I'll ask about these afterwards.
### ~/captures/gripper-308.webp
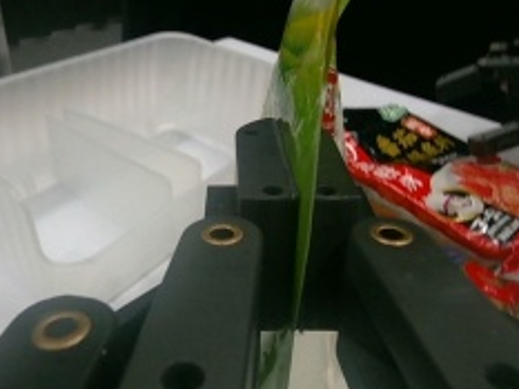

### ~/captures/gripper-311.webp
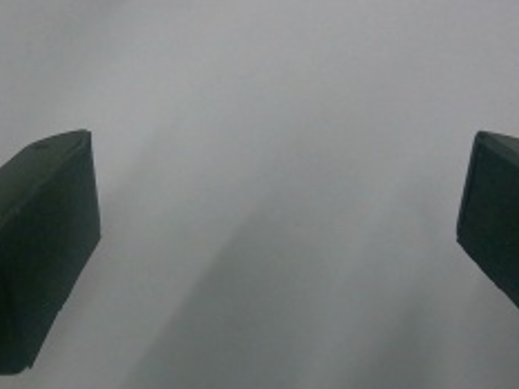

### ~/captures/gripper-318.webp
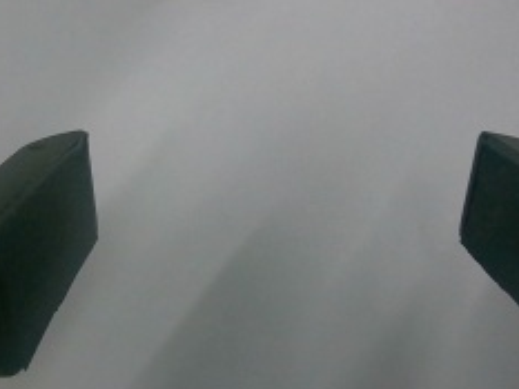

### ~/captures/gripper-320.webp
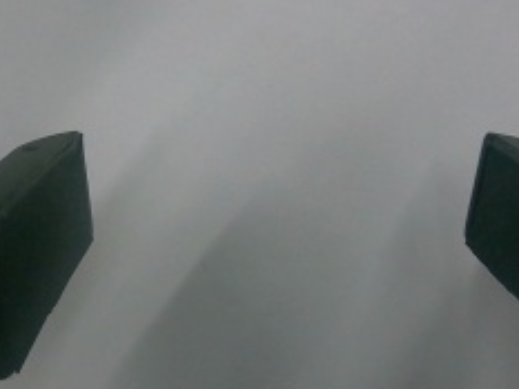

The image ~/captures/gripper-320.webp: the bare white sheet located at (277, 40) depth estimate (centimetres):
15
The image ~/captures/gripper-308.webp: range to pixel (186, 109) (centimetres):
45
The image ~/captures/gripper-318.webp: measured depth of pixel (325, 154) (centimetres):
14
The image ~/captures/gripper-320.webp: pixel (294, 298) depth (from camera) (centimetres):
11
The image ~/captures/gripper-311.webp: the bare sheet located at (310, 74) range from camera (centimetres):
15
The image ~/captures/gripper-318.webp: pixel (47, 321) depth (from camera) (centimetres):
9
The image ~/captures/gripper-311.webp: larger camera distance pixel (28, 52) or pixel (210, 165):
pixel (28, 52)
